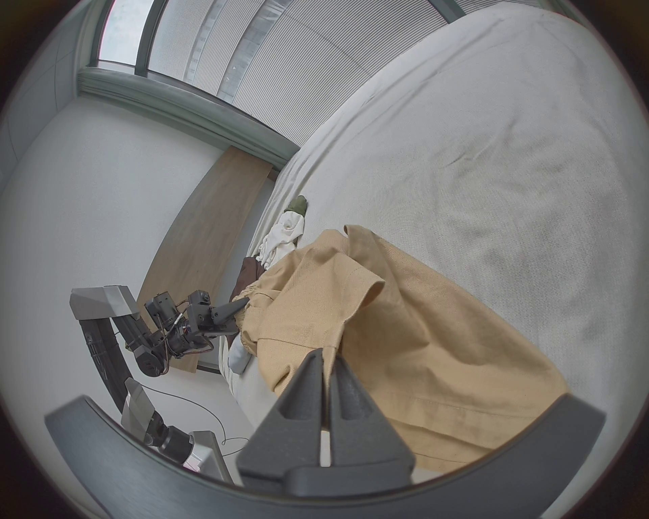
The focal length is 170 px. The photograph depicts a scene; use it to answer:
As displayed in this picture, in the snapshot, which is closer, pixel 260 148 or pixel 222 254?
pixel 222 254

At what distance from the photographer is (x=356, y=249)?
0.16 metres

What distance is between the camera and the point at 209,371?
27.36 inches

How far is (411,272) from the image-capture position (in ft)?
0.50

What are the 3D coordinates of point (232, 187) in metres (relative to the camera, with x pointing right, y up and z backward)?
(-0.622, 0.493, -1.060)

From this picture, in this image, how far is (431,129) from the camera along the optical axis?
21.0 cm

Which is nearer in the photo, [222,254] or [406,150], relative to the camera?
[406,150]

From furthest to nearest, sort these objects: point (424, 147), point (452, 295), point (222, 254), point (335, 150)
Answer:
point (222, 254) > point (335, 150) > point (424, 147) > point (452, 295)

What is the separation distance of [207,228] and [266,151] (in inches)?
29.04

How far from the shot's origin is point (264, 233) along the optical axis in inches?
30.44

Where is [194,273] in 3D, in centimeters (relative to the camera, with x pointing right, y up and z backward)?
(-69.0, -7.1, -80.2)

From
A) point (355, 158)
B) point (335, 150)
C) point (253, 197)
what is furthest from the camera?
point (253, 197)

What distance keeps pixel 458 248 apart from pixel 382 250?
7.7cm

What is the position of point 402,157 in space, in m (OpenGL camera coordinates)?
(0.127, 0.166, -0.246)

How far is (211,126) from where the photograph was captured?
93.6cm

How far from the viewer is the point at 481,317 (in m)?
0.09

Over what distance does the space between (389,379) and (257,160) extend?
153.4cm

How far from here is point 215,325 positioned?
0.26 meters

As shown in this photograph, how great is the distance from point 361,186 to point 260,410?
0.51 metres

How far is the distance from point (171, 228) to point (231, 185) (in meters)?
0.49

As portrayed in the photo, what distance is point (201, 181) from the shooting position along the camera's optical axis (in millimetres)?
943

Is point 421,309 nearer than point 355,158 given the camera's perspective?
Yes

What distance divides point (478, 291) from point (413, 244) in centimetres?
8.7
